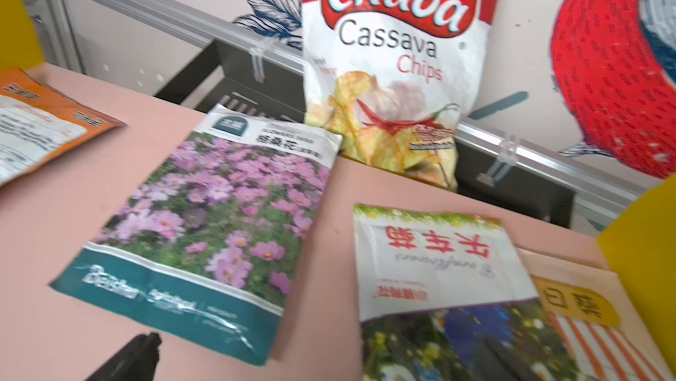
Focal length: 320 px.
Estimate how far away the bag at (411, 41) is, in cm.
27.6
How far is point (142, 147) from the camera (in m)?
0.237
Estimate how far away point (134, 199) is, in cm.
19.9
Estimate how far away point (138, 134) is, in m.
0.247
